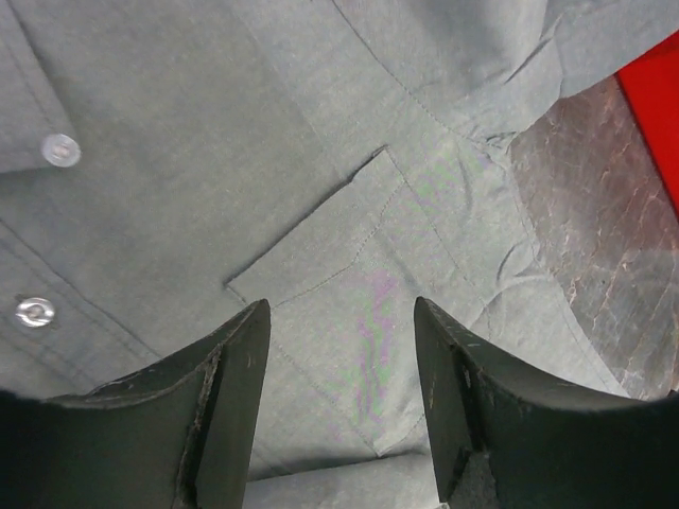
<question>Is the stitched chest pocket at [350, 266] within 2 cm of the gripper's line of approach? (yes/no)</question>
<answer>No.</answer>
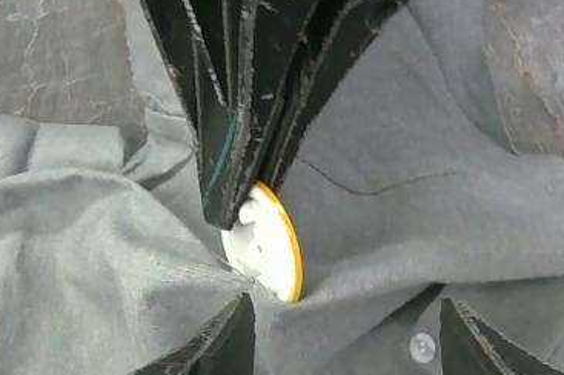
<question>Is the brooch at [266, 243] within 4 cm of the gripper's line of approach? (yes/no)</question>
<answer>Yes.</answer>
